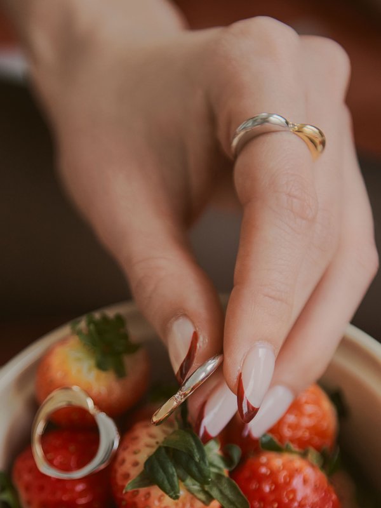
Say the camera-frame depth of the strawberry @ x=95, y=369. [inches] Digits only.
8.4

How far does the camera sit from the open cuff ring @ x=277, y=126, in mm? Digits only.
195

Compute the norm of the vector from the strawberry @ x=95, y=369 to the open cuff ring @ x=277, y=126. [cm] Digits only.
7.3

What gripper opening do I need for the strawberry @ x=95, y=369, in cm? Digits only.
2.8

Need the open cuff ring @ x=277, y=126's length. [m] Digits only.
0.020

